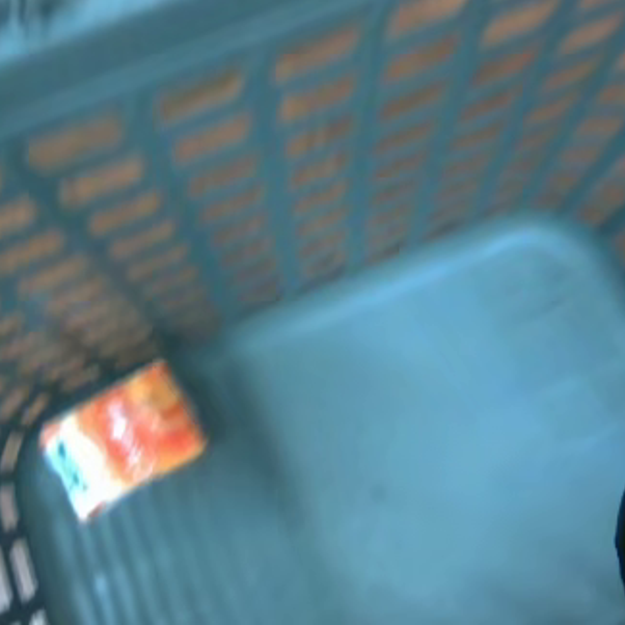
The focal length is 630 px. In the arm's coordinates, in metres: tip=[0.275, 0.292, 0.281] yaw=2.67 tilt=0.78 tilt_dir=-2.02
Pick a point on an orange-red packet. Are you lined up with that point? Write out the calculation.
Orange-red packet: pixel (124, 440)
Where the gripper would land, going straight down: (287, 493)
Error right in the picture ≈ -0.084 m
Error up in the picture ≈ 0.026 m
Picture right, in the arm's axes = (cos(yaw), sin(yaw)) = (cos(2.67), sin(2.67)) = (-0.891, 0.454)
Picture up, in the arm's axes = (-sin(yaw), cos(yaw)) = (-0.454, -0.891)
Move = error right · picture right + error up · picture up = -0.084 · (-0.891, 0.454) + 0.026 · (-0.454, -0.891) = (0.063, -0.061) m
Goal = tip + move = (0.275, 0.292) + (0.063, -0.061) = (0.338, 0.231) m
Length of the move = √(0.063² + (-0.061)²) = 0.088 m
Lined up (within 0.02 m)? 0.088 ≥ 0.02, so no
